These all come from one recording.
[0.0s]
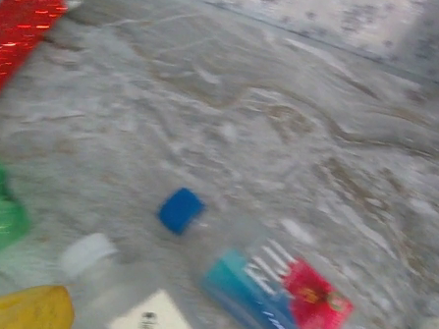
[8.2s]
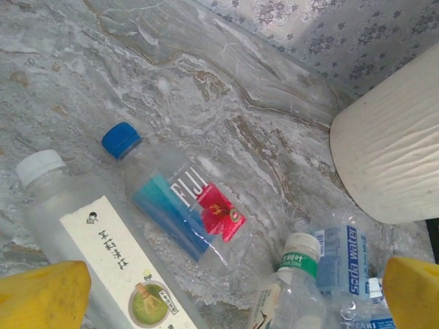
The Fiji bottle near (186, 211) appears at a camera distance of 25 centimeters.
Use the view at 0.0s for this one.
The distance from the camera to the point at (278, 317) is 24 centimeters.
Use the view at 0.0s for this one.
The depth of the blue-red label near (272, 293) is 24 centimeters.
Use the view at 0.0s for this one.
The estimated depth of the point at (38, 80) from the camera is 34 centimeters.
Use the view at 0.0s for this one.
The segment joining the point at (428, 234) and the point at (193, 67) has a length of 29 centimeters.
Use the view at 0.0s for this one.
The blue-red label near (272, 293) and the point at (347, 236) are 13 centimeters apart.
